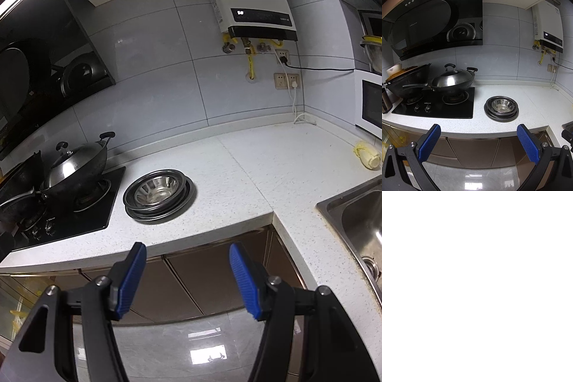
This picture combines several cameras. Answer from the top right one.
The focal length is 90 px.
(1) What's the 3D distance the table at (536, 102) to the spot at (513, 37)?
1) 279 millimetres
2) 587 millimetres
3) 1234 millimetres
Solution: 2
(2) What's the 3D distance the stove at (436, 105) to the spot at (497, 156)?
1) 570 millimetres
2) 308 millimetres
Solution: 1
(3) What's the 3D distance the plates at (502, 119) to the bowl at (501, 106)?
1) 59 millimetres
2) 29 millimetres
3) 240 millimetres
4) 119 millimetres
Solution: 4
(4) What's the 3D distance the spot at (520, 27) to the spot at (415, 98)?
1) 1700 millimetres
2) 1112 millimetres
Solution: 2
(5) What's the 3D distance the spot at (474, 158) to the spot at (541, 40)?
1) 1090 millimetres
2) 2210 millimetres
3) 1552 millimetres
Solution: 1
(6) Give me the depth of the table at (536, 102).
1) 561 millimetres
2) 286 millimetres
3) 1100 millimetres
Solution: 1
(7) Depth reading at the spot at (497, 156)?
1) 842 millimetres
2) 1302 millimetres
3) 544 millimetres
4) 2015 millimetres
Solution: 3
